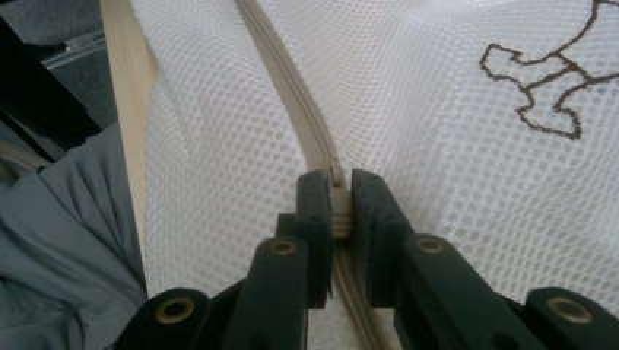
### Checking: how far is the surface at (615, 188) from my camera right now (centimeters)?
Approximately 11.4 cm.

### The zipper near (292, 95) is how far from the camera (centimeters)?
The camera is 12.7 cm from the zipper near (292, 95).

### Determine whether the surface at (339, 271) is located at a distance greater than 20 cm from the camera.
No.

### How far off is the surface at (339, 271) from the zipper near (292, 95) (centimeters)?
approx 7.1 cm

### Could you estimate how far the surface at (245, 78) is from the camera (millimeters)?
It's 121 mm away.

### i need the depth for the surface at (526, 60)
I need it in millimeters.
Somewhere near 129 mm.

